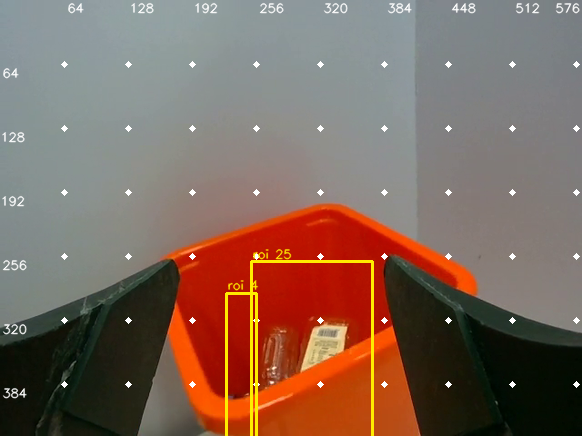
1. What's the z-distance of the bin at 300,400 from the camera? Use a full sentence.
The depth of the bin at 300,400 is 0.270 meters.
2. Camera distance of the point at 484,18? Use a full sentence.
From the viewpoint of this photo, the point at 484,18 is 0.514 meters away.
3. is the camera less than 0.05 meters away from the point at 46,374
No
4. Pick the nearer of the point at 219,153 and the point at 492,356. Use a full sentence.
Of the point at 219,153 and the point at 492,356, the camera is closer to the point at 492,356.
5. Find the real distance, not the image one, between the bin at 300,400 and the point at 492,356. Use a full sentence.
The vector from the bin at 300,400 to the point at 492,356 has a length of 0.231 meters.
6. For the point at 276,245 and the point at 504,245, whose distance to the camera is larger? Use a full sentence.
Checking the point at 276,245 against the point at 504,245, the farther from the camera turns out to be the point at 504,245.
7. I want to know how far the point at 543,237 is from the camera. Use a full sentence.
Along the camera's viewing axis, the point at 543,237 is 0.552 meters out.
